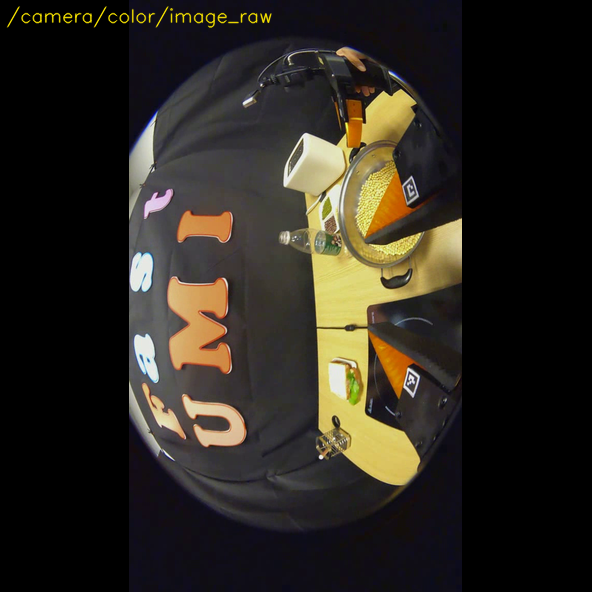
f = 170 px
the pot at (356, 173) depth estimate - 285 mm.
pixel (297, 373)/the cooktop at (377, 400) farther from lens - Pixel (297, 373).
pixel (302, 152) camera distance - 353 mm.
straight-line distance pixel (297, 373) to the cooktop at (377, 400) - 470 mm.
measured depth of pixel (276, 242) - 670 mm.
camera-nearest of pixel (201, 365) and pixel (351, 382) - Pixel (351, 382).
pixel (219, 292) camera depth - 558 mm.
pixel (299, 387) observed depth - 683 mm.
